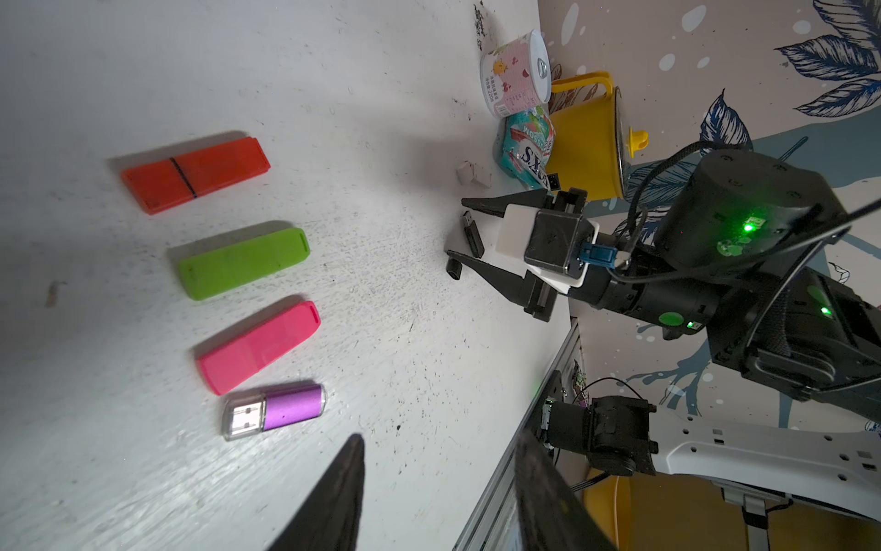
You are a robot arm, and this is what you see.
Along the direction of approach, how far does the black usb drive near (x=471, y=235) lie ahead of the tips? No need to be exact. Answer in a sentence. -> Along the gripper's pointing direction, the black usb drive near (x=471, y=235) lies ahead of the fingertips by 10 inches.
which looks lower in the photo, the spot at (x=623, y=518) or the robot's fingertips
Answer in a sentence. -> In the photo, the spot at (x=623, y=518) appears lower than the robot's fingertips.
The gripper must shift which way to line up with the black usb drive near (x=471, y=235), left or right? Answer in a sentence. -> With the gripper as reference, the black usb drive near (x=471, y=235) sits to the right.
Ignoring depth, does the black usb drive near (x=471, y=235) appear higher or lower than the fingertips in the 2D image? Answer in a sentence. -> The black usb drive near (x=471, y=235) is higher in the 2D image.
